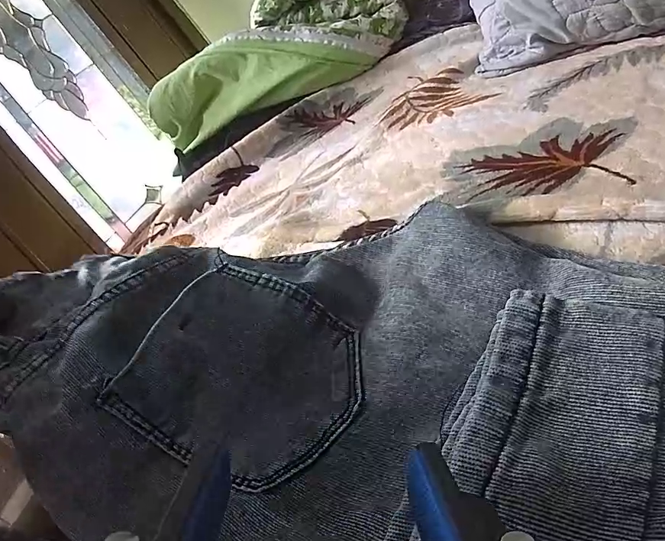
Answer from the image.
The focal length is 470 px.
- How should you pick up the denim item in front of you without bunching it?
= Grip an edge and lift gently.
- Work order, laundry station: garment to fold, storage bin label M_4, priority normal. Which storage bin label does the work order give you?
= M_4
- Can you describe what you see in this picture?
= A grey denim garment with a stitched pocket lies between two blue-tipped gripper fingers, in front of a leaf-patterned bedspread, green and pale fabrics, and a decorative glass pane.
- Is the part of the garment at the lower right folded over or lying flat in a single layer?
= Folded over.
- depth of the glazed wooden door @ (16,20)
[metres]
= 0.830
